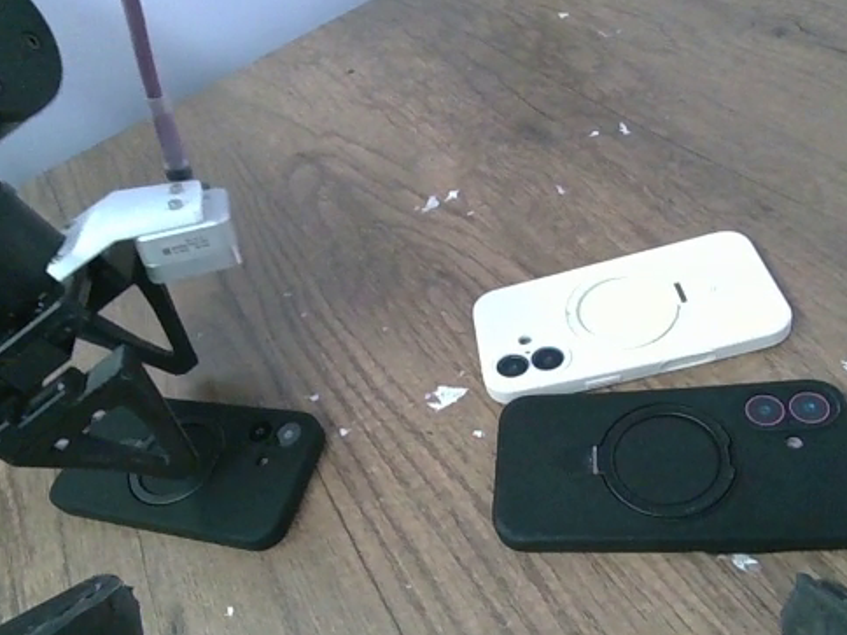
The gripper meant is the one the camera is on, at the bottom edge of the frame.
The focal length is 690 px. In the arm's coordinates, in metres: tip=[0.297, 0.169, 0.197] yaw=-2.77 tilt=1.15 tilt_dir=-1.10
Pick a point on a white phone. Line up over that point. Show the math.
White phone: pixel (630, 315)
Going straight down, the gripper lands: below the image
Gap right in the image ≈ 0.051 m
Gap up in the image ≈ 0.210 m
Image right, in the arm's axes = (cos(yaw), sin(yaw)) = (cos(-2.77), sin(-2.77)) = (-0.932, -0.363)
Image up, in the arm's axes = (-sin(yaw), cos(yaw)) = (0.363, -0.932)
Move = gap right * image right + gap up * image up = 0.051 * (-0.932, -0.363) + 0.210 * (0.363, -0.932) = (0.029, -0.214) m
New position = tip + move = (0.297, 0.169) + (0.029, -0.214) = (0.326, -0.045) m
Length of the move = sqrt(0.029^2 + (-0.214)^2) = 0.216 m
Lined up before the move (within 0.02 m)? 0.216 >= 0.02, so no
